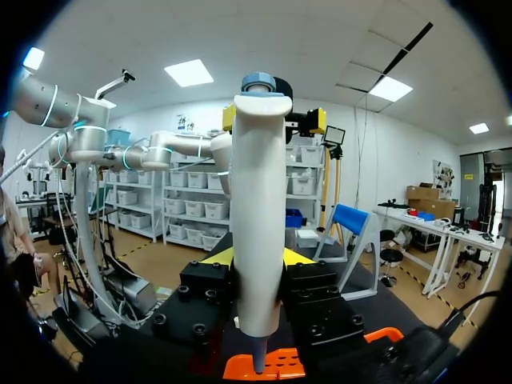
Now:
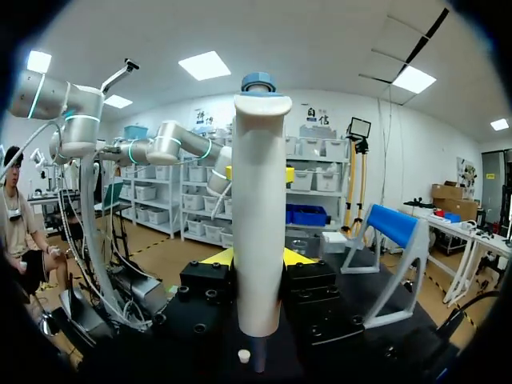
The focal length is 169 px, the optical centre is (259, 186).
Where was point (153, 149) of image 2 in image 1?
[148, 157]
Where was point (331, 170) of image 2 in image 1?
[306, 174]
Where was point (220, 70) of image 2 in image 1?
[203, 77]
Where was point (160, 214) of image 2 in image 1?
[142, 219]
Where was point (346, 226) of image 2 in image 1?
[322, 226]
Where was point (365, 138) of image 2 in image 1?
[339, 144]
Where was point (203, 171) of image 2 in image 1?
[184, 176]
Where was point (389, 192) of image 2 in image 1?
[363, 195]
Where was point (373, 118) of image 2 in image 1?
[348, 124]
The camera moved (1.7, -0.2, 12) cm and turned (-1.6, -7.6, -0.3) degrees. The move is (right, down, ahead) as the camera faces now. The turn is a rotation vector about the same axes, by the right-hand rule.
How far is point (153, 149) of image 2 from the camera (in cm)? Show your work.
Same point in image 1: (148, 157)
Lens distortion: too large to triangulate
Depth by eye ≈ 58.2 cm
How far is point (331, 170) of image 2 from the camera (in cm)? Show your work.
Same point in image 1: (306, 174)
Lens distortion: too large to triangulate
Depth by eye ≈ 177.0 cm
